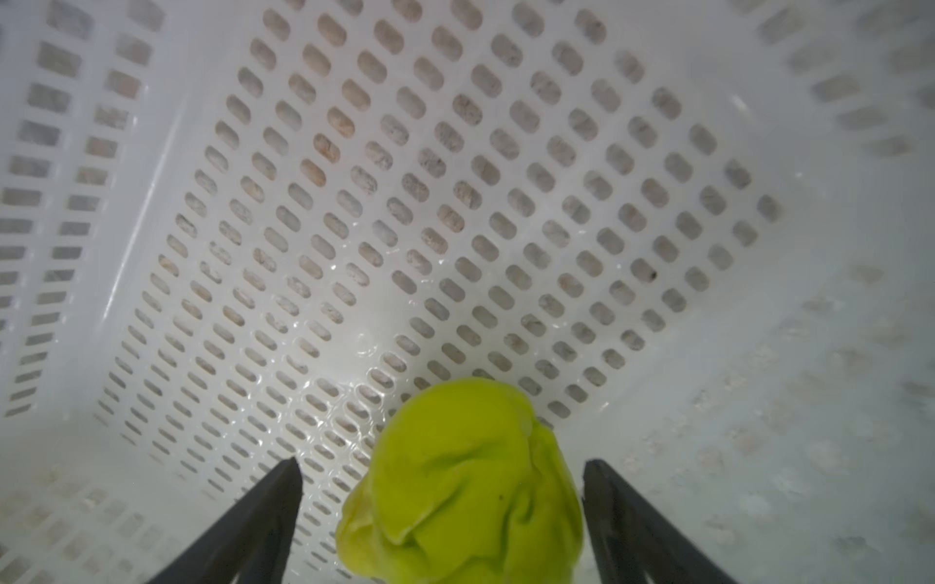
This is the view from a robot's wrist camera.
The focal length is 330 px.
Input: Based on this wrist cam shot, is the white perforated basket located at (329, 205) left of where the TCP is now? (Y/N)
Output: Y
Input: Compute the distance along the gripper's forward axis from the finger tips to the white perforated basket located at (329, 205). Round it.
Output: 7cm in the pointing direction.
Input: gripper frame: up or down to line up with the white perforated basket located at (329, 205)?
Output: Go up.
